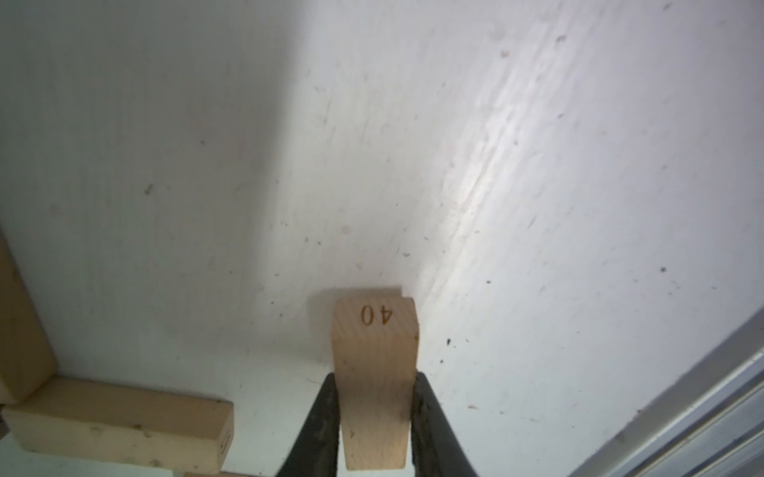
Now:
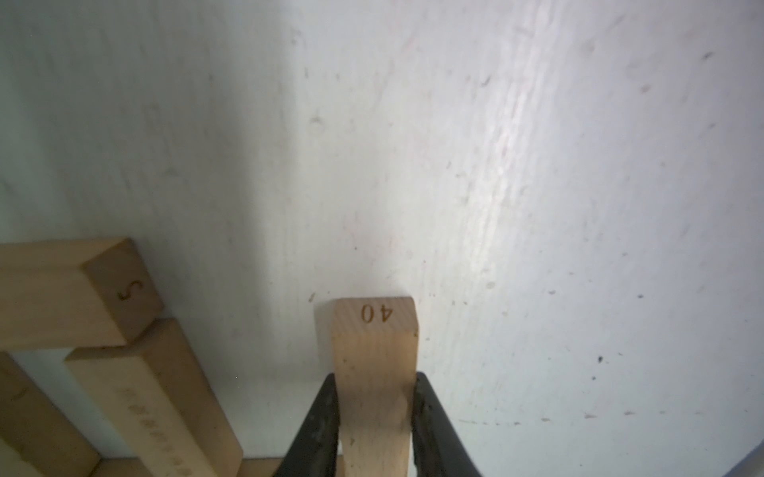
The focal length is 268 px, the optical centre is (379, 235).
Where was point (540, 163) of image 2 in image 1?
[398, 104]
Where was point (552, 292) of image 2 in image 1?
[403, 252]
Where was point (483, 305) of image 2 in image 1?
[336, 247]
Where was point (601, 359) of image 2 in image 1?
[446, 338]
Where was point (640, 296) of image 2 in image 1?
[484, 279]
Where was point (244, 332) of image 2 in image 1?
[73, 209]
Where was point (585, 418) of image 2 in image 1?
hidden
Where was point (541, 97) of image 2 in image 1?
[403, 31]
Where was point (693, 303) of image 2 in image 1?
[530, 300]
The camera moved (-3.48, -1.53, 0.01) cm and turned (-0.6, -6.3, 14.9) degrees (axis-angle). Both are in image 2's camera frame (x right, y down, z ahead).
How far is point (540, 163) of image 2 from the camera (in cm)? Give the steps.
Same point in image 1: (398, 104)
Lens distortion: small, but non-square pixels can throw off triangulation
Estimated depth ≈ 6.4 cm
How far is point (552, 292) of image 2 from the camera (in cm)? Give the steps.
Same point in image 1: (403, 252)
Lens distortion: small
Without the rotation = (403, 252) rotated by (0.6, 6.3, -14.9) degrees = (436, 239)
Shift in x = 436 - 552 = -116 px
Pixels from centre = 436 - 379 = 57 px
Depth = (focal length × move right - pixels from centre × move ahead) / shift = (268 × (-3.48) - 57 × 0.01) / (-116) = (-932.64 - 0.57) / (-116) = -933.21 / (-116) = 8.0 cm
